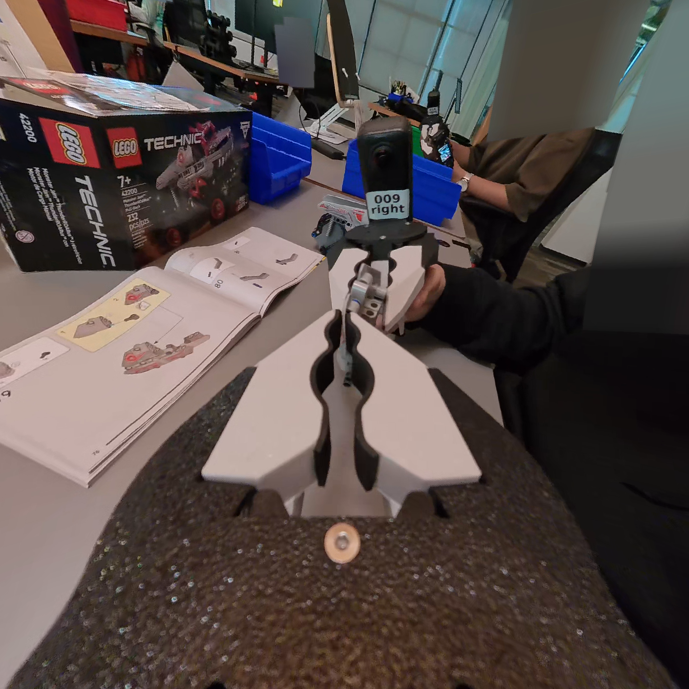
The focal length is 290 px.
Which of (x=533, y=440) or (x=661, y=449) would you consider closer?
(x=661, y=449)

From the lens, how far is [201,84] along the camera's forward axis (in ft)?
8.646

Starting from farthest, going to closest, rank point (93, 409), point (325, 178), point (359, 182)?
point (325, 178)
point (359, 182)
point (93, 409)

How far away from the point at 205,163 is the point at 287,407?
404mm

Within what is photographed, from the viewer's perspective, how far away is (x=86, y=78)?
298mm

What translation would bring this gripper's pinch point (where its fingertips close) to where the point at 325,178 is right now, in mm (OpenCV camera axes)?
(-51, -425, 615)

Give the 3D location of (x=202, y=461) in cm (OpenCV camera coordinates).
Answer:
(-3.3, 2.7, 6.7)

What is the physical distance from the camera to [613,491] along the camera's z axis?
0.220 m

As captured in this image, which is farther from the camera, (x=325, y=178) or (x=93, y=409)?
(x=325, y=178)

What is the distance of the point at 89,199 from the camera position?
0.262 meters

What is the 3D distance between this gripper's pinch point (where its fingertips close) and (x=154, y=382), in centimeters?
17.7

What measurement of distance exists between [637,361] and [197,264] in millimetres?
448

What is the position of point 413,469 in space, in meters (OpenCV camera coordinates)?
(0.016, 0.028, 0.066)

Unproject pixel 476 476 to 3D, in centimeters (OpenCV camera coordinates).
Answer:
(3.0, 3.0, 6.5)

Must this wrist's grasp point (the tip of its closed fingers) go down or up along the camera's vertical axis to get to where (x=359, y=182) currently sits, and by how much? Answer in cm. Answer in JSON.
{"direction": "up", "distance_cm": 37.9}

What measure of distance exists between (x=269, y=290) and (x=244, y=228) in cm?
19.1

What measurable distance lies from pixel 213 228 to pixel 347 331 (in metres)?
0.402

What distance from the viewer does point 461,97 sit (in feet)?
14.839

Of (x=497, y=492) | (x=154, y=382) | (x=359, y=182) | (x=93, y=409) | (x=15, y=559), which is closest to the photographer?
(x=497, y=492)

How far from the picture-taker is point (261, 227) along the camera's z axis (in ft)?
1.565

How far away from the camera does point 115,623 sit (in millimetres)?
41

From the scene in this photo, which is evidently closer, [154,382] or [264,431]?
[264,431]

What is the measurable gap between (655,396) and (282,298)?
36.4 cm

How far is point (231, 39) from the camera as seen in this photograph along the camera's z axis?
8.176 ft

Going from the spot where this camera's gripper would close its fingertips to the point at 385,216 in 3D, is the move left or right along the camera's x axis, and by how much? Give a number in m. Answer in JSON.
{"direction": "right", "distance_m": 0.041}

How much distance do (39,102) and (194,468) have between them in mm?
346

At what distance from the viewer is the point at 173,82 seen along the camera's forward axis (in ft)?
8.140
